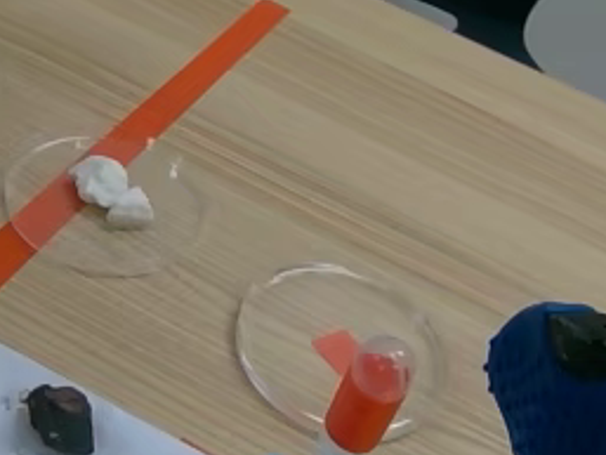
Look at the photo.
> Depth of the spot at pixel 534,76 from the viewer? Measure in inches.
Around 23.7 in
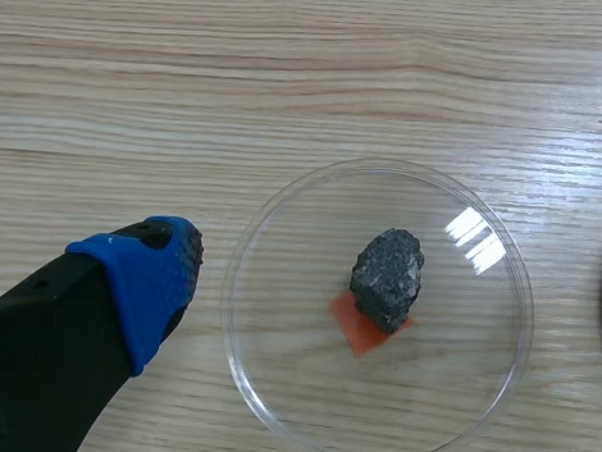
> Depth of the spot at pixel 153,439 from the viewer? Measure in inches.
Around 6.3 in
